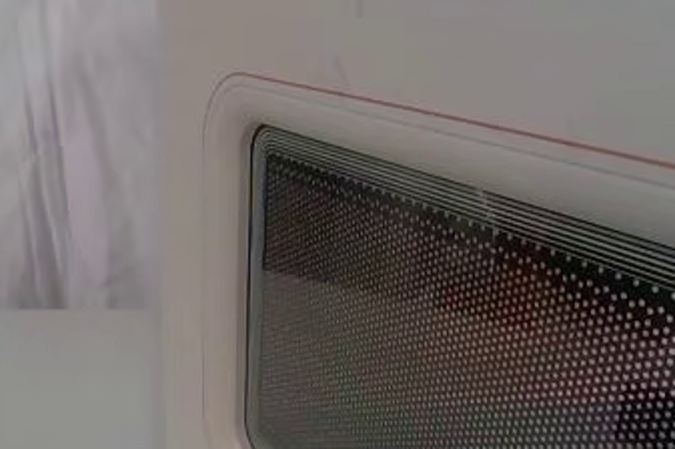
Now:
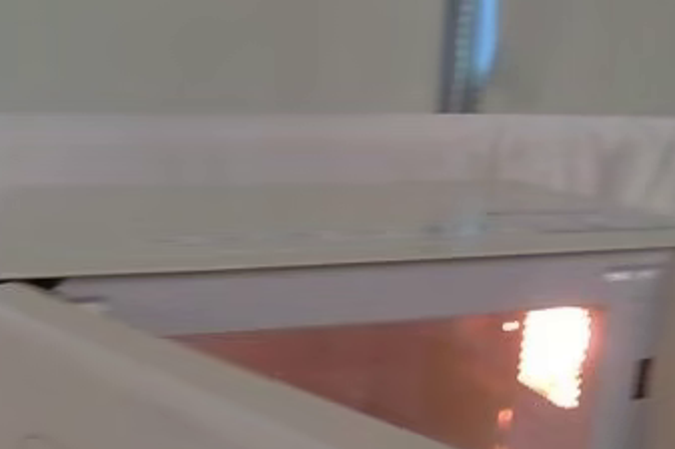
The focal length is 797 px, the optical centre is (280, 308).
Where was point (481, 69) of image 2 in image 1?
out of view
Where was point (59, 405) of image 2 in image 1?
[264, 24]
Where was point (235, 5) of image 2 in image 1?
out of view
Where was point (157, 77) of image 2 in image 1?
out of view
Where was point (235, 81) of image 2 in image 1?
out of view
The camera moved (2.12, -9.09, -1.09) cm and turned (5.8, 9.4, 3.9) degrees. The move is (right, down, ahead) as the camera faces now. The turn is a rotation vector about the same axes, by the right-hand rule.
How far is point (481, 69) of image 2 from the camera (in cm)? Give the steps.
Match in image 1: out of view, so can't triangulate
Estimated depth ≈ 98.3 cm
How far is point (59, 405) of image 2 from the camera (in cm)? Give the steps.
Match in image 1: (264, 24)
Lens distortion: small
Corrected for the turn = (264, 24) rotated by (-5.8, -9.4, -3.9) degrees = (118, 114)
Disparity in y = 114 − 405 = -291 px
Pixels from centre = 114 − 308 = -194 px
Depth = (focal length × move down − pixels from centre × move ahead) ÷ disparity = (797 × (-9.09) − (-194) × (-1.09)) ÷ (-291) = (-7244.73 − 211.46) ÷ (-291) = -7456.19 ÷ (-291) = 25.6 cm
